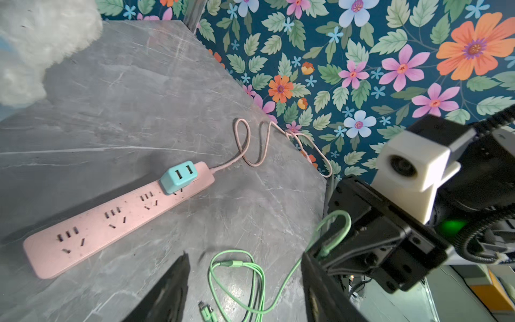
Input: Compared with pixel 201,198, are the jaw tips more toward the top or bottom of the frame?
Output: The jaw tips are closer to the bottom edge than pixel 201,198.
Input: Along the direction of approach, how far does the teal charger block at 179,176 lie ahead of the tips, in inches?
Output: 6.0 in in the pointing direction.
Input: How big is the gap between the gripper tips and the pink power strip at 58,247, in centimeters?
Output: That's about 21.7 cm.
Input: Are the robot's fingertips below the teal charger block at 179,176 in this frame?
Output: Yes.
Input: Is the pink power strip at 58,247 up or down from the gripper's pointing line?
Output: It's down.
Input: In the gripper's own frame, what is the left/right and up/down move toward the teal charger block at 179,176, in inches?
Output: You'd move 3.8 in left and 1.6 in down.
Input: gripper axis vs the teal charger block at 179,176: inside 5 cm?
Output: no
